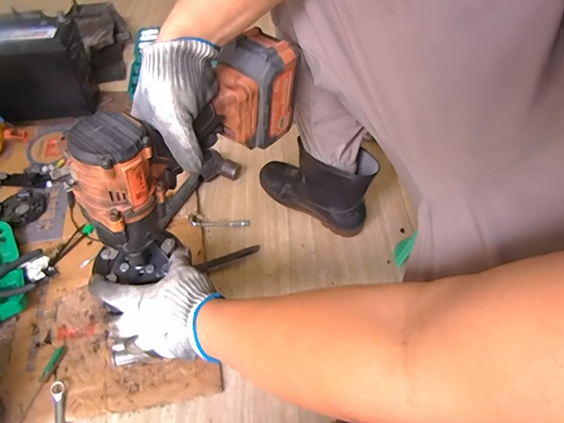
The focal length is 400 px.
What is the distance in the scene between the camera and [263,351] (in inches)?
10.91

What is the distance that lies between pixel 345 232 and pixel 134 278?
41.3cm

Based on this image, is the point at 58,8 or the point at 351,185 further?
the point at 58,8

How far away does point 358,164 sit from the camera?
2.232 feet

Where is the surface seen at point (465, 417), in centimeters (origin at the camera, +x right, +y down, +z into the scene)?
(7.5, 8.4, 16.8)

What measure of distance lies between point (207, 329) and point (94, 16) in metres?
1.321

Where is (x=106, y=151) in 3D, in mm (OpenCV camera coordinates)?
(-145, -50, 316)

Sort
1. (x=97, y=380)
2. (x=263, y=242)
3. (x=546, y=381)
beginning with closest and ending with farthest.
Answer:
(x=546, y=381), (x=97, y=380), (x=263, y=242)

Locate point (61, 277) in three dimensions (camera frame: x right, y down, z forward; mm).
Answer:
(-389, 117, 669)

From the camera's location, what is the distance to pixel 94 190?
33.9cm

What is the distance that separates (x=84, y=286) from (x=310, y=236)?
1.382 feet

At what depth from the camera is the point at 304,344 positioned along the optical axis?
238 millimetres

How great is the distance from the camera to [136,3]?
1519 millimetres

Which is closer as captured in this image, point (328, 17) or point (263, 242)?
point (328, 17)

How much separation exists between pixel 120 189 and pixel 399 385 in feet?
0.885

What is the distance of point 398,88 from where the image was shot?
0.391m

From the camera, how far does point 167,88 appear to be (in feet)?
1.172

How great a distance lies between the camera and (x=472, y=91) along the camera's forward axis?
37.2 centimetres

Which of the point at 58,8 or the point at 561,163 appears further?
the point at 58,8

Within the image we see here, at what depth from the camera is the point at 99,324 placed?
2.056 feet

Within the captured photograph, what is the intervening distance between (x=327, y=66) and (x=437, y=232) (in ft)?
0.723

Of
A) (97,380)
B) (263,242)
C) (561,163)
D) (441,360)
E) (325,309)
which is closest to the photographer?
(441,360)

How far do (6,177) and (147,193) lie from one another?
64.8 centimetres
